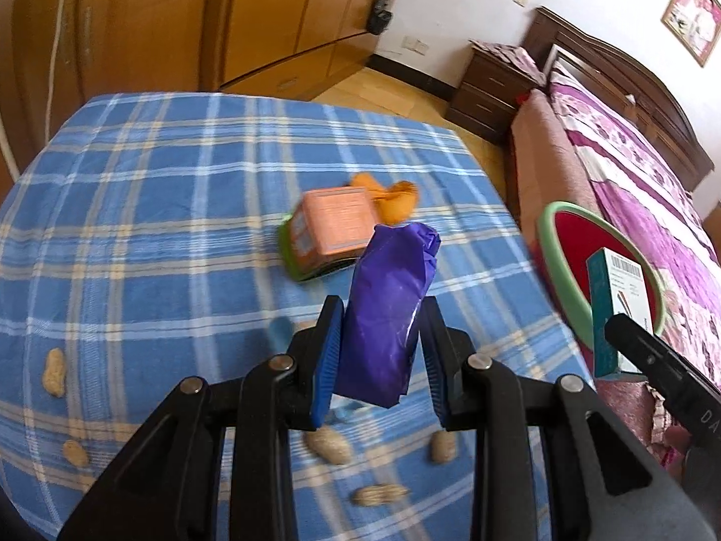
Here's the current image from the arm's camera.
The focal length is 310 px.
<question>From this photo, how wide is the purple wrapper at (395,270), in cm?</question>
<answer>Approx. 2.5 cm.</answer>
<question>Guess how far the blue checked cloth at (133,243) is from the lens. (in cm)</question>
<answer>Approx. 17.6 cm.</answer>
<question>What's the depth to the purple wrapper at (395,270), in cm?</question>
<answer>Approx. 11.8 cm.</answer>
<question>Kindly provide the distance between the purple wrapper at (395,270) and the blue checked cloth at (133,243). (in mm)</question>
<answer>Approx. 202 mm.</answer>
